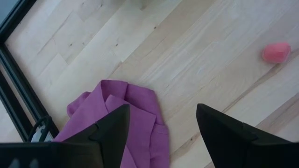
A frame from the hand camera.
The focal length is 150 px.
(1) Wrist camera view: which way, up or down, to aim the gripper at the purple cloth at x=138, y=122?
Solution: In the picture, down.
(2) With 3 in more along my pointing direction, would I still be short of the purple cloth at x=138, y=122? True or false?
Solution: true
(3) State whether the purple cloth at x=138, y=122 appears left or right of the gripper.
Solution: Left.
